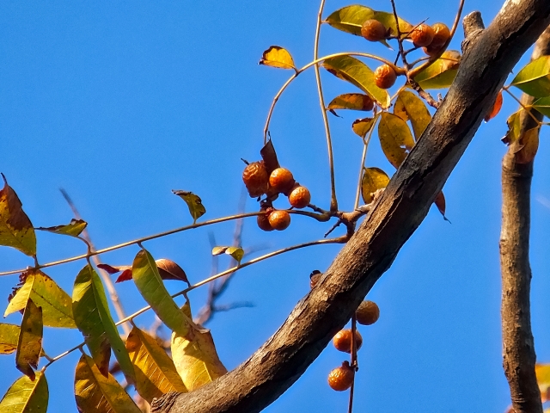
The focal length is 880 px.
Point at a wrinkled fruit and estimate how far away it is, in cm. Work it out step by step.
Position in the image: (255, 178)
Opposite edges: (254, 162), (256, 196)
Span in pixels = sqrt((256 - 254)^2 + (196 - 162)^2) = 34 px
Real span: about 2.9 cm
Depth = focal length * real span / span in pixels = 880 * 2.9 / 34 = 75.1 cm
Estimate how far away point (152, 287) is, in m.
0.66
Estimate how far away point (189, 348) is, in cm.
69.0
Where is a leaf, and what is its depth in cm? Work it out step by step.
Position in the image: (98, 323)
Opposite edges: (78, 273), (130, 382)
Span in pixels = sqrt((130 - 78)^2 + (382 - 273)^2) = 121 px
Real span: about 8.7 cm
Depth = focal length * real span / span in pixels = 880 * 8.7 / 121 = 63.3 cm
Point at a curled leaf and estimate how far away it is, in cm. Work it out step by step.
Position in the image: (357, 77)
Opposite edges: (330, 58), (389, 102)
Span in pixels = sqrt((389 - 330)^2 + (102 - 58)^2) = 74 px
Real span: about 6.5 cm
Depth = focal length * real span / span in pixels = 880 * 6.5 / 74 = 77.3 cm
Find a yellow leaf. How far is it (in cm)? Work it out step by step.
Position in the image: (29, 340)
Opposite edges: (26, 375), (32, 300)
Span in pixels = sqrt((32 - 26)^2 + (375 - 300)^2) = 75 px
Real span: about 5.2 cm
Depth = focal length * real span / span in pixels = 880 * 5.2 / 75 = 61.0 cm
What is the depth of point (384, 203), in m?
0.62
